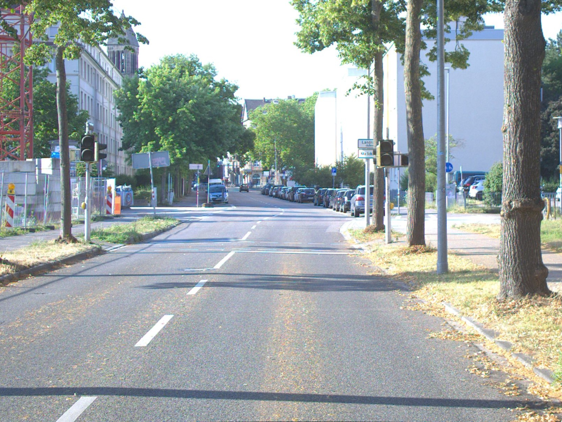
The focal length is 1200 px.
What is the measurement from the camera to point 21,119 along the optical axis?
69136 mm

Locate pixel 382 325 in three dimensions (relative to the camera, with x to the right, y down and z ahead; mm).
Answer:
(1171, 1315, 13896)

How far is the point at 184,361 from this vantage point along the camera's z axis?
35.6 ft

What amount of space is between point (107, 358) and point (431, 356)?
304 cm

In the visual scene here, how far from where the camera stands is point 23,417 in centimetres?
819

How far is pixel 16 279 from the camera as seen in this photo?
20802 mm

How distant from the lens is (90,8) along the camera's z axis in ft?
91.2

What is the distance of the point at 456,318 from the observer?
14695 millimetres

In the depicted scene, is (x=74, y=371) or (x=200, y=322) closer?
(x=74, y=371)

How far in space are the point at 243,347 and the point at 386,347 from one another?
1.43 metres

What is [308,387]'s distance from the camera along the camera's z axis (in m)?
9.47

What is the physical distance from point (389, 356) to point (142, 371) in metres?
2.49

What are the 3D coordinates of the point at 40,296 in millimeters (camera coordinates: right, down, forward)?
(-3569, 1261, 17925)

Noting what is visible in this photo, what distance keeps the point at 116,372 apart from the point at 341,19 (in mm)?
26960

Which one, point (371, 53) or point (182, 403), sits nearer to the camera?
point (182, 403)

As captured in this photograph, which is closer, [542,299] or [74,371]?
[74,371]

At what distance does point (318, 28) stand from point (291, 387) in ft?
103

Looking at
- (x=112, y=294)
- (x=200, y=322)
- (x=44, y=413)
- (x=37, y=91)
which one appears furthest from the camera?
(x=37, y=91)

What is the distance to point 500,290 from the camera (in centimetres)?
1716

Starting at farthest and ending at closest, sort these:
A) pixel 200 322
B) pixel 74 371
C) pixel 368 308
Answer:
pixel 368 308, pixel 200 322, pixel 74 371

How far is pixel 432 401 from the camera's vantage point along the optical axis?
29.4ft

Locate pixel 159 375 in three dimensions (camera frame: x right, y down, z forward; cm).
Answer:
(-101, 136, 1003)

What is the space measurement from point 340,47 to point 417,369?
3106cm
